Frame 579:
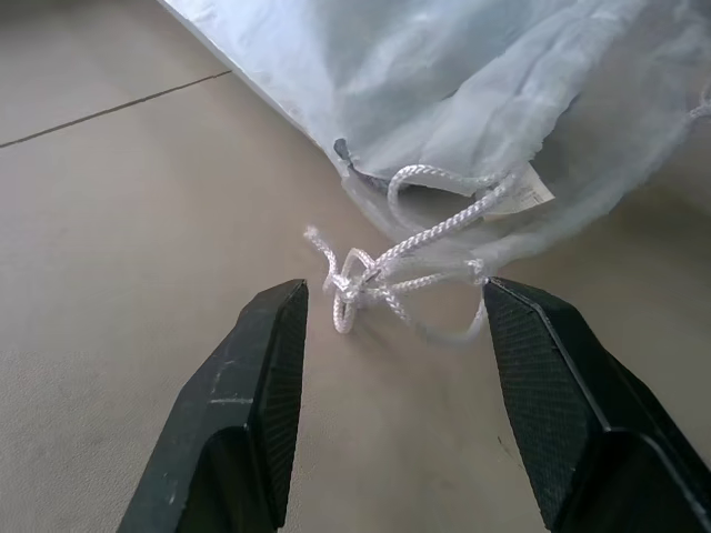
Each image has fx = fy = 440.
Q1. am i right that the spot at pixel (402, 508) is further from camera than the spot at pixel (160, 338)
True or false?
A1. False.

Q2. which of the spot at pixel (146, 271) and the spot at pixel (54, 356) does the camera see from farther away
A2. The spot at pixel (146, 271).

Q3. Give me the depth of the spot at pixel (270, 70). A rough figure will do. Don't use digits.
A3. One hundred forty-nine millimetres.

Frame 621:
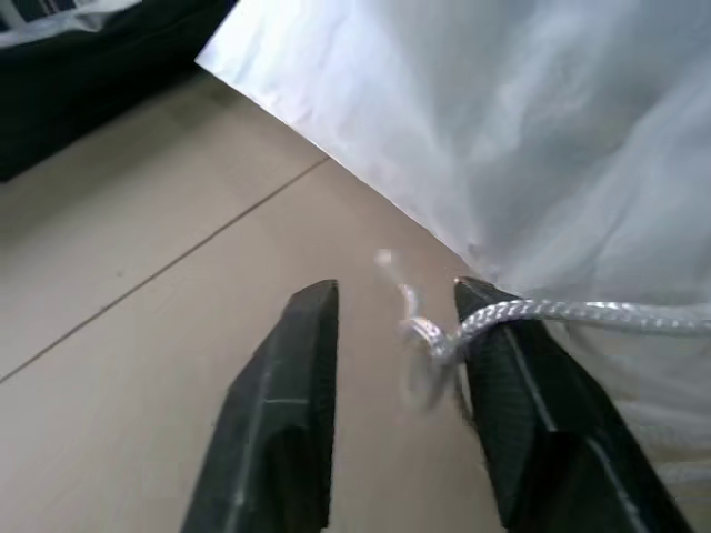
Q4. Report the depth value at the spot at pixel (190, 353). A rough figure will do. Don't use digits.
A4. One hundred forty-four millimetres.

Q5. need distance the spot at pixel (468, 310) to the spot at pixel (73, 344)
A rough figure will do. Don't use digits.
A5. One hundred forty-six millimetres.

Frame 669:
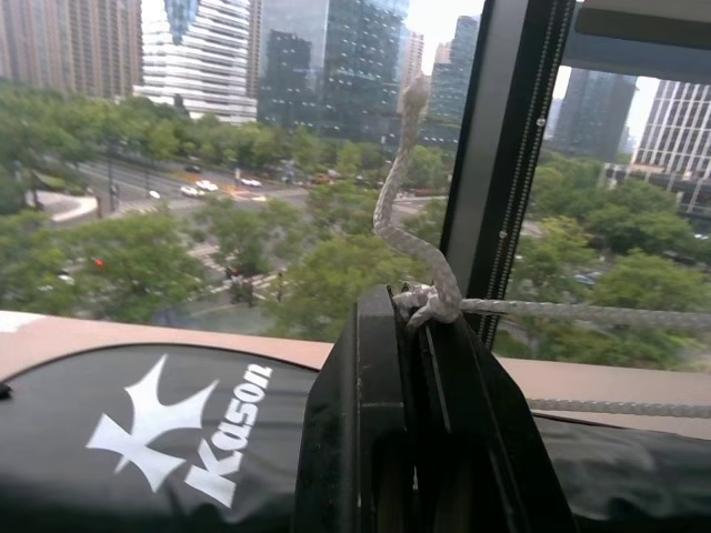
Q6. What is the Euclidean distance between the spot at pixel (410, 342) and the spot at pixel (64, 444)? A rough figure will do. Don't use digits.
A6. Two hundred seventy-five millimetres.

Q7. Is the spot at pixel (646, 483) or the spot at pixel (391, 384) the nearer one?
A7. The spot at pixel (391, 384).

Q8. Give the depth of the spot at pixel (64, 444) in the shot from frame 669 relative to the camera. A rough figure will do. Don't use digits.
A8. Two hundred sixty-three millimetres.

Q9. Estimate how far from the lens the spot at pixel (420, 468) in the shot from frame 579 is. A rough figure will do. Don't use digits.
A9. One hundred twelve millimetres.

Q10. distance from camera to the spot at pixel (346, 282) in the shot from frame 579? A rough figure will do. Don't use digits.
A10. One hundred forty-six millimetres.

